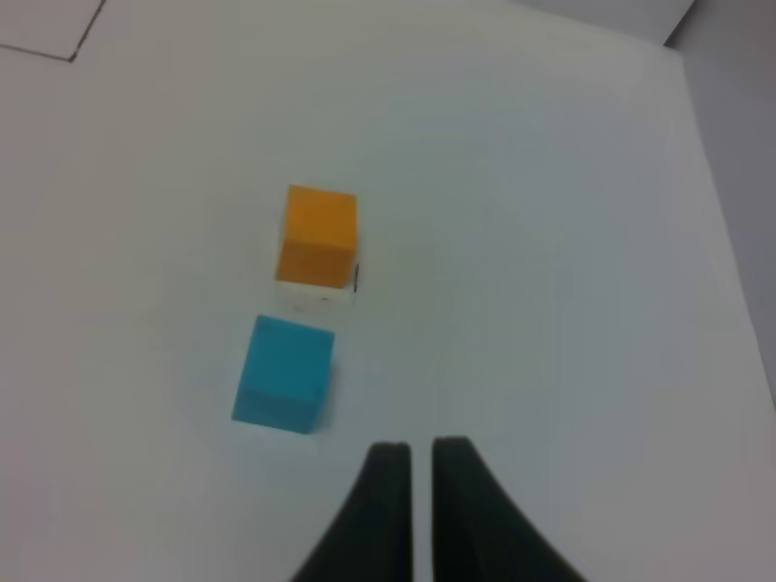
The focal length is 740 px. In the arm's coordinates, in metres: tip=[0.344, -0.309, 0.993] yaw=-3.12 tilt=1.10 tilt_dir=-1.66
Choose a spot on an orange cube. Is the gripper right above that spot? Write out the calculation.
Orange cube: pixel (319, 235)
Going straight down, the gripper lands: below the image
Gap right in the image ≈ 0.008 m
Gap up in the image ≈ 0.230 m
Image right, in the arm's axes = (cos(yaw), sin(yaw)) = (cos(-3.12), sin(-3.12)) = (-1.000, -0.022)
Image up, in the arm's axes = (-sin(yaw), cos(yaw)) = (0.022, -1.000)
Move = gap right × image right + gap up × image up = 0.008 × (-1.000, -0.022) + 0.230 × (0.022, -1.000) = (-0.003, -0.230) m
Target = tip + move = (0.344, -0.309) + (-0.003, -0.230) = (0.341, -0.539) m
Length of the move = √((-0.003)² + (-0.230)²) = 0.230 m
Lined up (within 0.02 m)? 0.230 ≥ 0.02, so no
